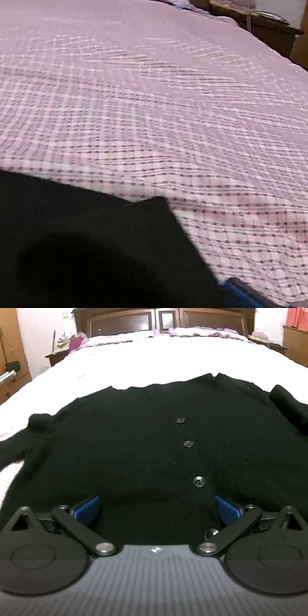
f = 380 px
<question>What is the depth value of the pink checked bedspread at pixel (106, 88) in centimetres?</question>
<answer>41.2</answer>
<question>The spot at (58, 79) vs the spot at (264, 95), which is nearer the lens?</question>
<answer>spot at (58, 79)</answer>
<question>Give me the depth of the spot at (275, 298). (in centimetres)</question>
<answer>18.2</answer>
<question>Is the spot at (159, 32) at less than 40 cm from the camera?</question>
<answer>no</answer>
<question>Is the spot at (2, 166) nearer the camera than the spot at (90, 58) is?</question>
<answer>yes</answer>
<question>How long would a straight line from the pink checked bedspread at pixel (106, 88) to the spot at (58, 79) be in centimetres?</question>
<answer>5.4</answer>
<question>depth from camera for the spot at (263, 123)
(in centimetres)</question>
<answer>41.1</answer>
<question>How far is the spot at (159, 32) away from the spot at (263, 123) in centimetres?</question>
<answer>46.3</answer>
